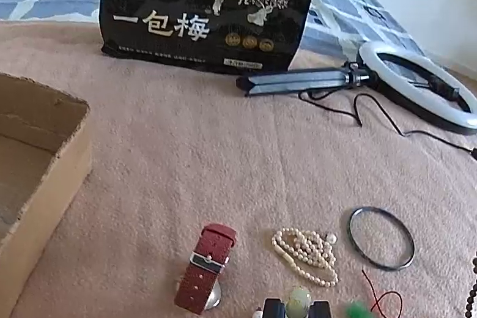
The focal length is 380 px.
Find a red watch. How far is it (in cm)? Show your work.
Position in the image: (216, 242)
Edges: (187, 309), (223, 225)
Span in the image = sqrt((223 - 187)**2 + (309 - 225)**2) = 91 px
Physical span ~ 5.5 cm
Distance = focal length * physical span / span in the image = 380 * 5.5 / 91 = 23.0 cm
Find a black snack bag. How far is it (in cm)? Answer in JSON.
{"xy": [199, 5], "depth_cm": 36.1}
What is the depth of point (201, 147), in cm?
33.8
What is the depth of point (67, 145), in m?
0.20
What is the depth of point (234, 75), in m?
0.44
